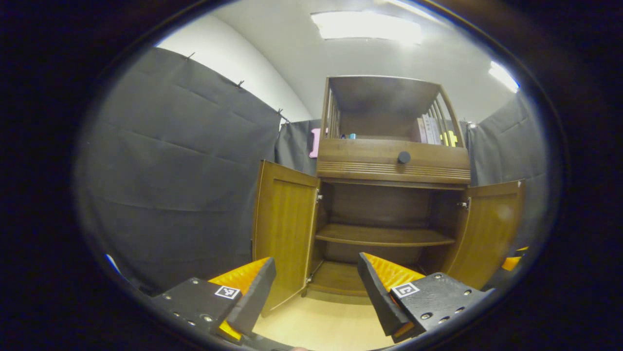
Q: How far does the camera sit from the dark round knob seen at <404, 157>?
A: It's roughly 41.5 cm from the lens.
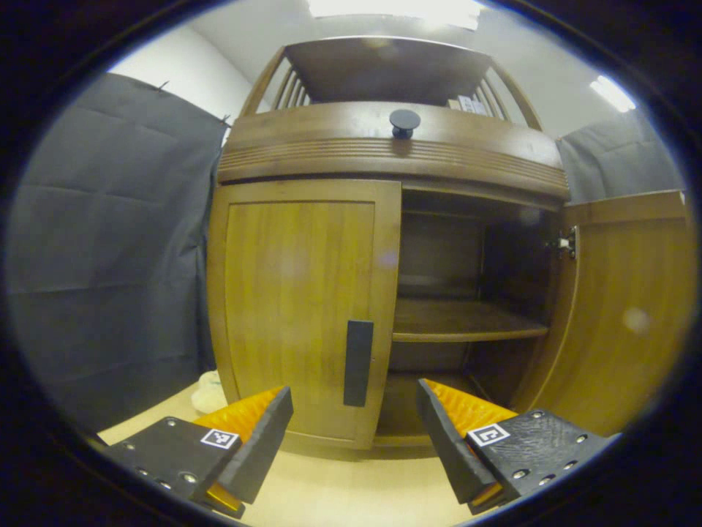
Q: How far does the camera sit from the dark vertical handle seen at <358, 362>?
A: It's roughly 28.4 cm from the lens.
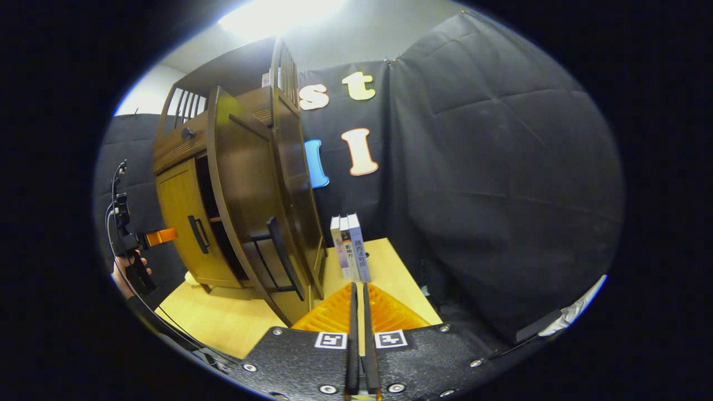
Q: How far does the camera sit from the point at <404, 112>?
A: It's roughly 86.4 cm from the lens.
